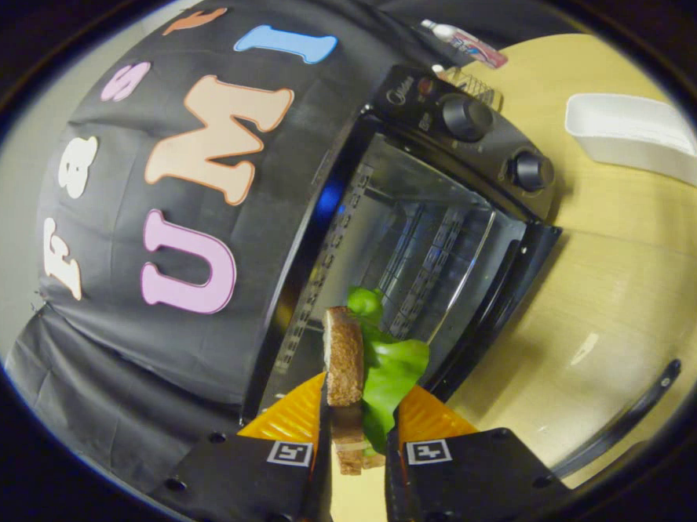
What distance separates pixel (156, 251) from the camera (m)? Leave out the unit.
0.558
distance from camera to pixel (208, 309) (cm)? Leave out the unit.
64.3
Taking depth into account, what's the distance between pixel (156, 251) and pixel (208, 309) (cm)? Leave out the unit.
24.2
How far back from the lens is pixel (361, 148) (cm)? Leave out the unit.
13.0
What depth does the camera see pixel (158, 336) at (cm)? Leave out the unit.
64.0
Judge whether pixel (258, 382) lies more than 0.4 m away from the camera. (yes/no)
no
